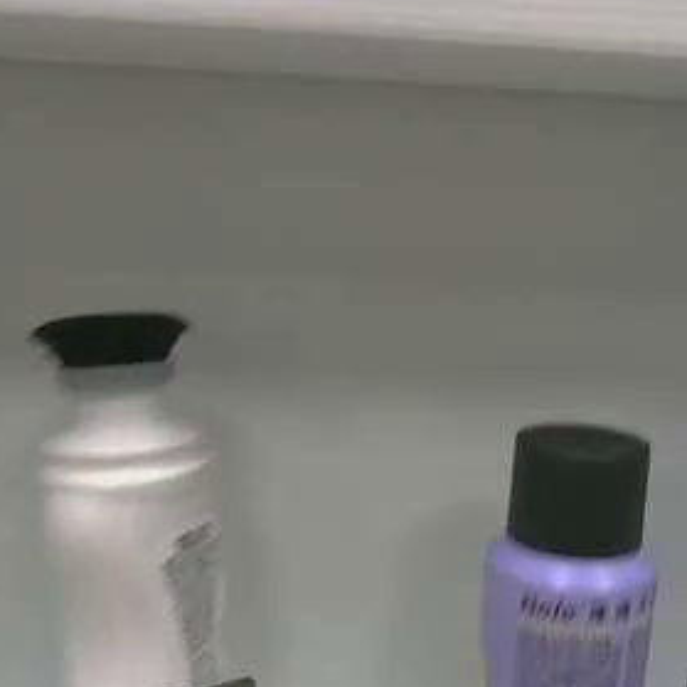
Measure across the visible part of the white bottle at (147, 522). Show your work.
Physical size ~ 3.9 cm
Edge pixels: (48, 530), (215, 518)
Size in pixels = sqrt((215 - 48)**2 + (530 - 518)**2) = 167 px
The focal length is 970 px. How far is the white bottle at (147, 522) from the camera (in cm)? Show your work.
Depth = focal length * physical size / size in pixels = 970 * 3.9 / 167 = 22.7 cm
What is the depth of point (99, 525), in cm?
22.8
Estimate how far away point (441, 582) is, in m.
0.308
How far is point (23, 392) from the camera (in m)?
0.276
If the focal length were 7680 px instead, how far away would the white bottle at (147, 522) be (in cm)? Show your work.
Depth = focal length * physical size / size in pixels = 7680 * 3.9 / 167 = 179.4 cm
